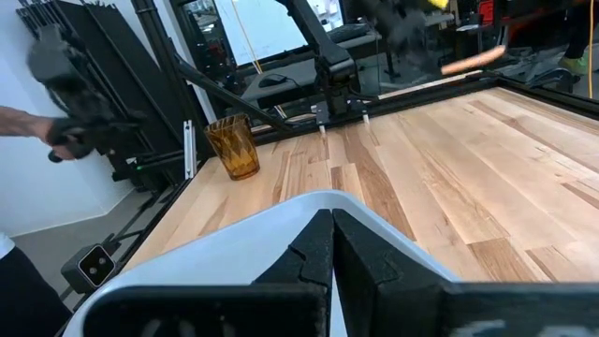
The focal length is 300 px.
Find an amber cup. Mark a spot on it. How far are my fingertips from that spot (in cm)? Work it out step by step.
Where the fingertips would meet: pixel (333, 221), depth: about 10.9 cm
Amber cup: pixel (227, 132), depth: about 58.6 cm
Ahead = object depth - fingertip depth = 58.6 - 10.9 = 47.7 cm
Right of the fingertips: about -15.7 cm
Down from the fingertips: about -9.1 cm
Distance = sqrt(ahead^2 + right^2 + down^2) = sqrt(47.7^2 + (-15.7)^2 + (-9.1)^2) = 51.0 cm
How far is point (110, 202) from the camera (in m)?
2.965
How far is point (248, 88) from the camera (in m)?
1.264
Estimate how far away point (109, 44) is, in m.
2.609
